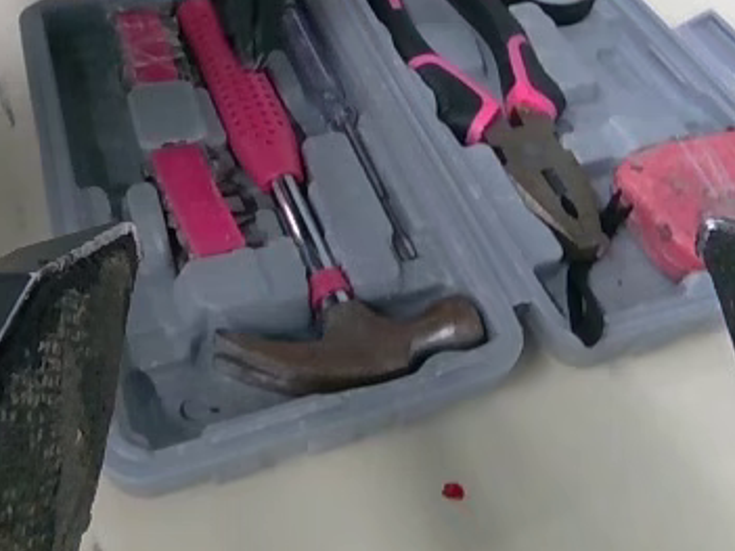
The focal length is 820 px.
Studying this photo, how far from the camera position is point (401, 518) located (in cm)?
22.3

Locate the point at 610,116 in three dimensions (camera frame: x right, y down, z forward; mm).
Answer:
(88, -58, 296)

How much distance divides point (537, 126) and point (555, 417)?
0.097 metres

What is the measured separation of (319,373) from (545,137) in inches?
4.53

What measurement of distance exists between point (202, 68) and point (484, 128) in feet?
0.339

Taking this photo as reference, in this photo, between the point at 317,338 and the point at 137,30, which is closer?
the point at 317,338

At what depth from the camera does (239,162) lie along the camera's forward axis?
268mm

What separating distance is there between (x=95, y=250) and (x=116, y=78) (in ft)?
0.735

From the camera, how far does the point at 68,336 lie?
7.7 cm

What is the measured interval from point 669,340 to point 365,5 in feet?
0.531

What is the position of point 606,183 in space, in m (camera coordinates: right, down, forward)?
(0.082, -0.032, 0.280)

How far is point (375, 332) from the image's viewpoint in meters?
0.230

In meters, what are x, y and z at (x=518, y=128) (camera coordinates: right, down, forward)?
(0.051, -0.050, 0.275)

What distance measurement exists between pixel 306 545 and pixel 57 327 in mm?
156

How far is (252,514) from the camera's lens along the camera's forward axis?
0.217 metres

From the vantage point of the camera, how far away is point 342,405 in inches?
8.57

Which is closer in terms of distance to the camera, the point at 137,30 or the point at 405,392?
the point at 405,392

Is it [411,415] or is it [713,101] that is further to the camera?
[713,101]

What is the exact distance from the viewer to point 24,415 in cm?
6.8

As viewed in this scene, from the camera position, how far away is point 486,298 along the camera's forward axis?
0.238 metres

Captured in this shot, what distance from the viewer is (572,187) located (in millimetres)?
263
